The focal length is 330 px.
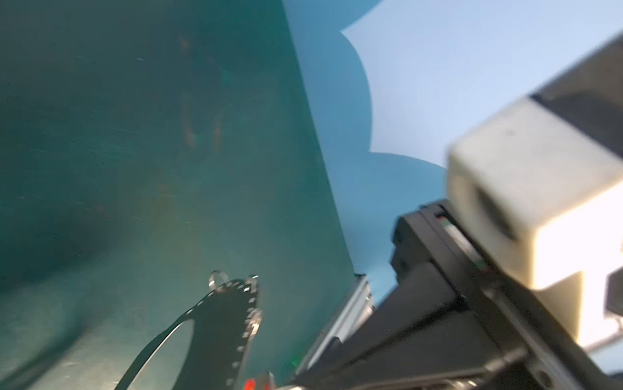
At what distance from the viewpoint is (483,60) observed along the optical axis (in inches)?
23.10

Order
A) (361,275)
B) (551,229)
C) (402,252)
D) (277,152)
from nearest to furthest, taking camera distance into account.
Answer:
(551,229)
(402,252)
(277,152)
(361,275)

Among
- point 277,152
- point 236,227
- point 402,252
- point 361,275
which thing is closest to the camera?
point 402,252

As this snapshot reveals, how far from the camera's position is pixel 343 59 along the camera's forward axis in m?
0.66

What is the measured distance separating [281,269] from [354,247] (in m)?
0.29

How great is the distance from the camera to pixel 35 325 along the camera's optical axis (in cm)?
20.3

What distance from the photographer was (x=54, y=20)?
0.27 metres

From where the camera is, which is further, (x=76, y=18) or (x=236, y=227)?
(x=236, y=227)

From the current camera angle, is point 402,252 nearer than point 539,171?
No

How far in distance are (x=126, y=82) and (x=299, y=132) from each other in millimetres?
326

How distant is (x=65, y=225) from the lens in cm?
23.5

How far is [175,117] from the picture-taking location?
357 mm

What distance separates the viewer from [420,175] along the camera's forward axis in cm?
66.4

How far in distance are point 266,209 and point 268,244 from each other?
4.7cm

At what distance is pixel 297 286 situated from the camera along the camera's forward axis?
50.4 cm

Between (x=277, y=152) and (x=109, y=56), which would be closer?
(x=109, y=56)

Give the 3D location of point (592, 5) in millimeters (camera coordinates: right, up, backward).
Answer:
(379, 235, -529)

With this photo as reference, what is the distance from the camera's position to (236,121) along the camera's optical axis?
449mm

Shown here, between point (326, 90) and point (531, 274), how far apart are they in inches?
24.89

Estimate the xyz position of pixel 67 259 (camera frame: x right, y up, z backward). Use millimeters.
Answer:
(-185, -45, -231)

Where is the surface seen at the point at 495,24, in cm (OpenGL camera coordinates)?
(27.6, 23.5, -57.1)

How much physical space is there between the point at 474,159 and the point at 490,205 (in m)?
0.01
